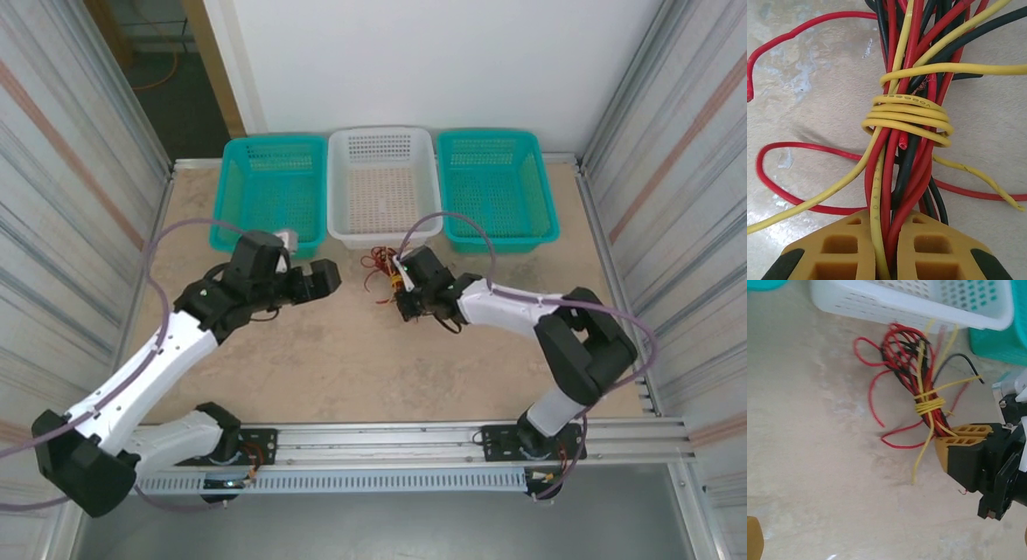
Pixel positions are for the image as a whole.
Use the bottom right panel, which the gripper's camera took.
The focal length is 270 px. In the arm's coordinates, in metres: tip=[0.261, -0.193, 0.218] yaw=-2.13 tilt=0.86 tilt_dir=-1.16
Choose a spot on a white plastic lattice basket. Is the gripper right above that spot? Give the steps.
White plastic lattice basket: pixel (898, 303)
Where the gripper would land: (778, 500)
Error right in the image ≈ 0.068 m
Error up in the image ≈ 0.177 m
Image right, in the arm's axes = (cos(yaw), sin(yaw)) = (cos(-2.13), sin(-2.13)) = (-0.531, -0.848)
Image up, in the arm's axes = (-sin(yaw), cos(yaw)) = (0.848, -0.531)
Move = error right * image right + error up * image up = 0.068 * (-0.531, -0.848) + 0.177 * (0.848, -0.531) = (0.114, -0.152) m
New position = tip + move = (0.261, -0.193) + (0.114, -0.152) = (0.375, -0.345) m
Length of the move = sqrt(0.114^2 + (-0.152)^2) = 0.190 m
Lined up (within 0.02 m)? 0.190 >= 0.02, so no
